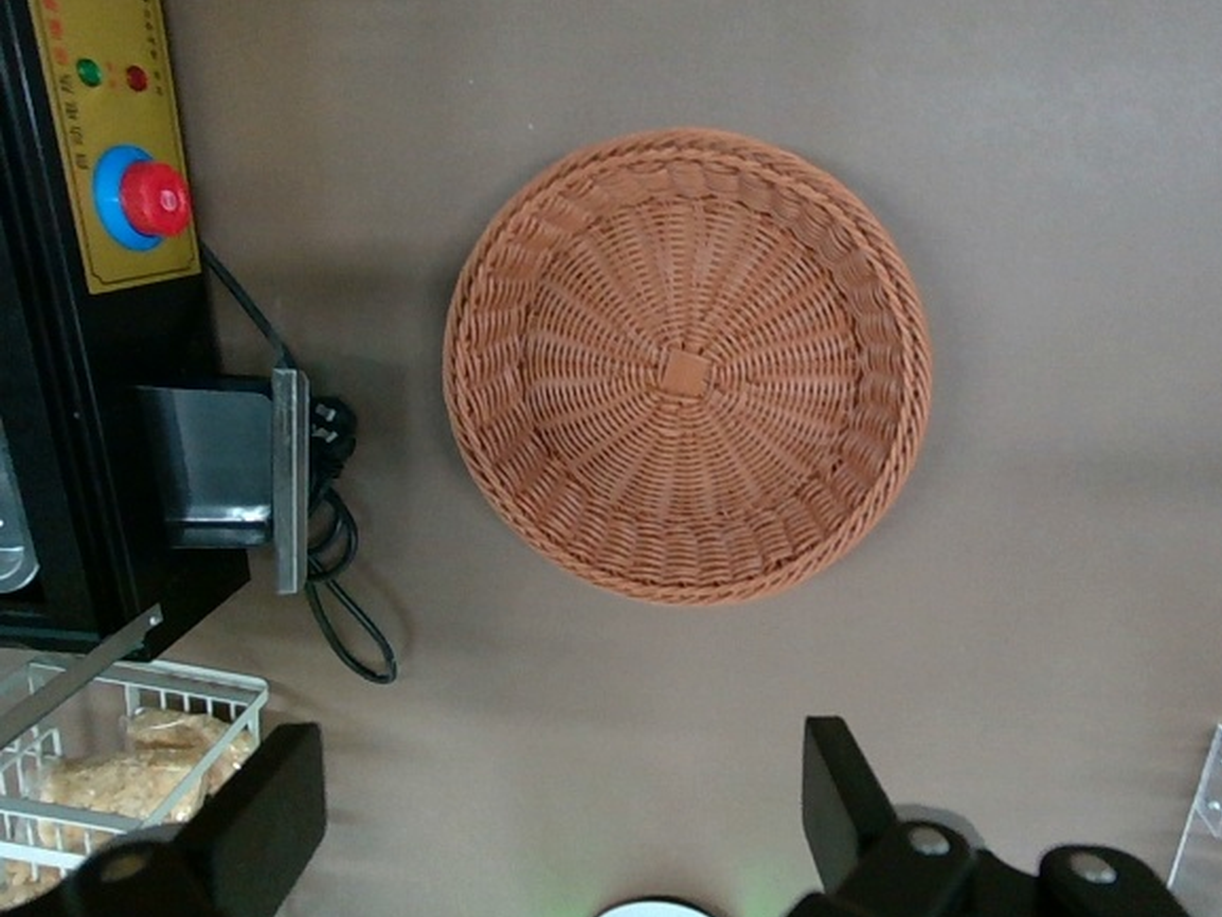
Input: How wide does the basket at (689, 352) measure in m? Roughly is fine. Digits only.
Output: 0.29
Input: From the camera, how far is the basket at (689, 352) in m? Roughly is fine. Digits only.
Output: 0.52
